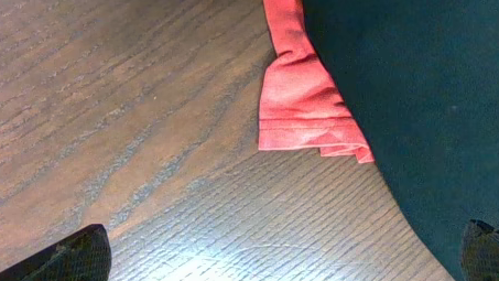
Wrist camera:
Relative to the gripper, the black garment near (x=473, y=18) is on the right.
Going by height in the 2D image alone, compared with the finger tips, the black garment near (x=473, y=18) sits higher.
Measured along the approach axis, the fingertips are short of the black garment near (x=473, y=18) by 18 centimeters.
